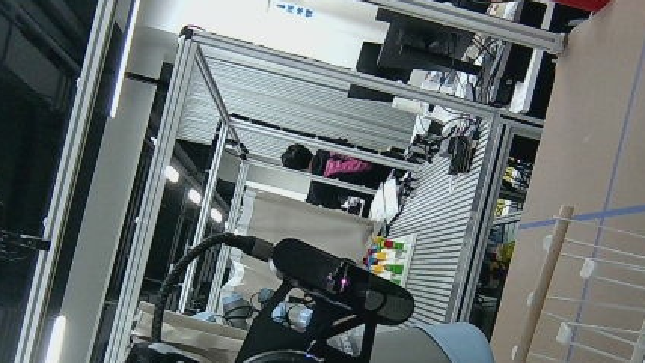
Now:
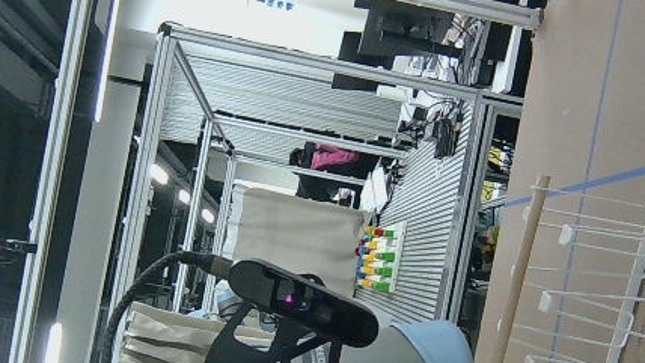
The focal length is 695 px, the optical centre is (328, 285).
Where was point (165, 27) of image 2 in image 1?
[187, 31]
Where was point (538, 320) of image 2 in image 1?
[554, 350]
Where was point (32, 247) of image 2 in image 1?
[45, 244]
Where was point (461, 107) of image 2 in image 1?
[478, 125]
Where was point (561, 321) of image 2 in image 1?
[574, 352]
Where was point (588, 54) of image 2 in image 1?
[613, 83]
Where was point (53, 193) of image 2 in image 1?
[69, 189]
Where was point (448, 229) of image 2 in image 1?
[459, 246]
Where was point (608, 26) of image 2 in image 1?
[635, 56]
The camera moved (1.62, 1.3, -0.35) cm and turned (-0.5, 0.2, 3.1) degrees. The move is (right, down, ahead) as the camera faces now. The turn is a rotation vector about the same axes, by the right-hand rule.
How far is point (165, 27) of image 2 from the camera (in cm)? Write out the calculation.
Same point in image 1: (187, 31)
Lens distortion: small
Corrected for the turn = (187, 31) rotated by (0.5, -0.2, -3.1) degrees = (170, 32)
Disparity in x = 170 − 165 = 5 px, too small to triangulate
Depth by eye ≈ 204.0 cm
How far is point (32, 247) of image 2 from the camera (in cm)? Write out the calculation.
Same point in image 1: (45, 244)
Lens distortion: small
Corrected for the turn = (45, 244) rotated by (0.5, -0.2, -3.1) degrees = (40, 253)
Disparity in x = 40 − 32 = 8 px, too small to triangulate
Depth by eye ≈ 136.0 cm
